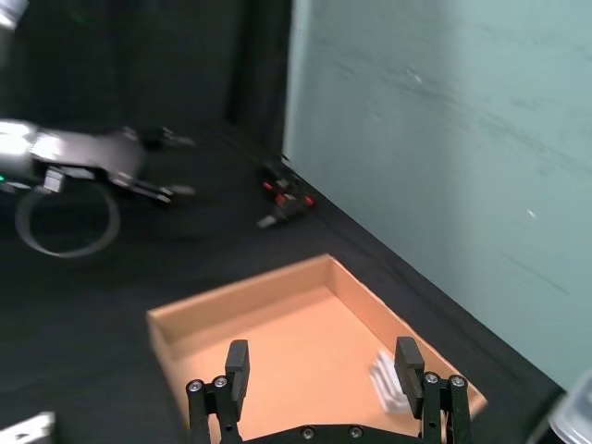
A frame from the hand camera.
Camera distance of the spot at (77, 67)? 732 mm.
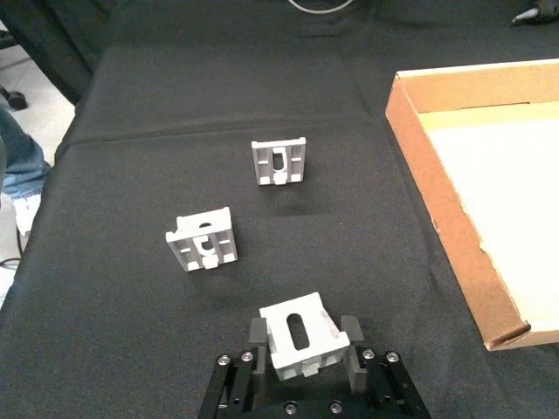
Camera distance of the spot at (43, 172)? 1089 mm.
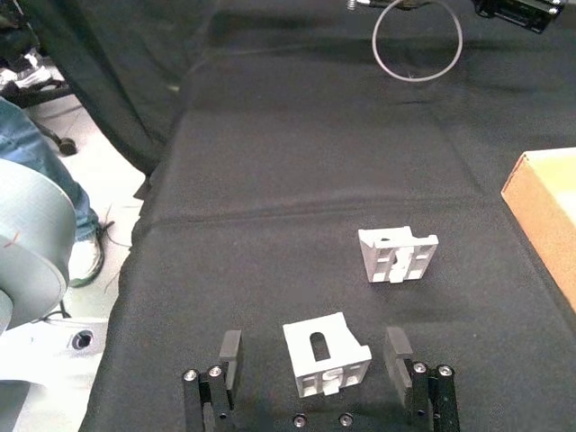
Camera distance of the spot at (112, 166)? 1425 mm.
